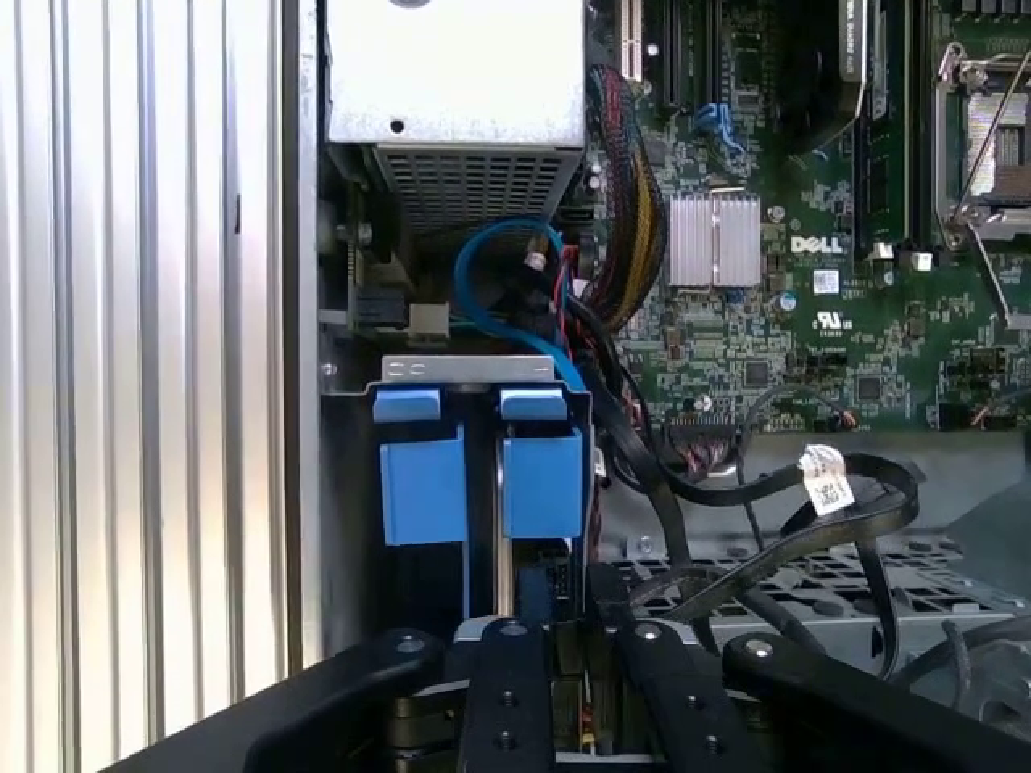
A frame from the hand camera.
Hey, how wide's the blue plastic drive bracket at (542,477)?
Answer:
2.1 centimetres
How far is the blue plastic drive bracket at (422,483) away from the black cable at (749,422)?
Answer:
19.8 centimetres
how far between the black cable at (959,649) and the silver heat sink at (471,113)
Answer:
20.6 centimetres
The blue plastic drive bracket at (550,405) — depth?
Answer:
16.2 centimetres
